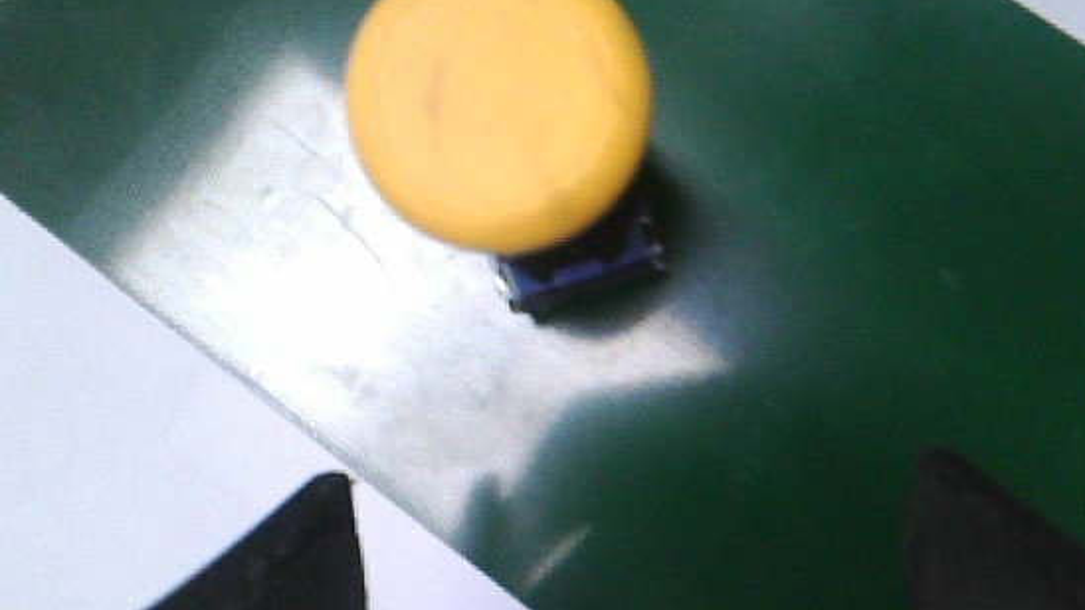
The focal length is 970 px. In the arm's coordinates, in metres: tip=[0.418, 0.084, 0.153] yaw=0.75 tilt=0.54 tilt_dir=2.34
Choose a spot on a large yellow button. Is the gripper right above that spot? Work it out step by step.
Large yellow button: at (499, 76)
Spot straight below the gripper: (654, 510)
Offset right in the picture ≈ -0.017 m
Offset up in the picture ≈ 0.057 m
Picture right, in the arm's axes = (cos(yaw), sin(yaw)) = (cos(0.75), sin(0.75)) = (0.732, 0.682)
Picture up, in the arm's axes = (-sin(yaw), cos(yaw)) = (-0.682, 0.732)
Move = offset right × picture right + offset up × picture up = -0.017 × (0.732, 0.682) + 0.057 × (-0.682, 0.732) = (-0.051, 0.030) m
Goal = tip + move = (0.418, 0.084) + (-0.051, 0.030) = (0.367, 0.114) m
Distance to move = √((-0.051)² + 0.030²) = 0.059 m
Lined up (within 0.02 m)? 0.059 ≥ 0.02, so no
